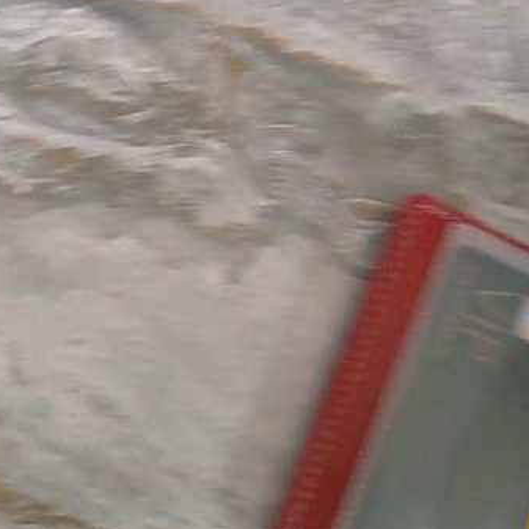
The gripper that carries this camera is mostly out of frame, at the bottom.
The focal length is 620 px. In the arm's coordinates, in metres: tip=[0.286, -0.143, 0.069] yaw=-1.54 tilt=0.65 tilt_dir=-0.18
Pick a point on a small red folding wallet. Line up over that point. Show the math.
Small red folding wallet: pixel (482, 357)
Going straight down, the gripper lands at: (186, 479)
Error right in the image ~ 0.072 m
Error up in the image ~ 0.029 m
Image right, in the arm's axes = (cos(yaw), sin(yaw)) = (cos(-1.54), sin(-1.54)) = (0.031, -1.000)
Image up, in the arm's axes = (-sin(yaw), cos(yaw)) = (1.000, 0.031)
Move = error right * image right + error up * image up = 0.072 * (0.031, -1.000) + 0.029 * (1.000, 0.031) = (0.031, -0.071) m
Goal = tip + move = (0.286, -0.143) + (0.031, -0.071) = (0.317, -0.214) m
Length of the move = sqrt(0.031**2 + (-0.071)**2) = 0.077 m
Lined up already (within 0.02 m)? 0.077 >= 0.02, so no
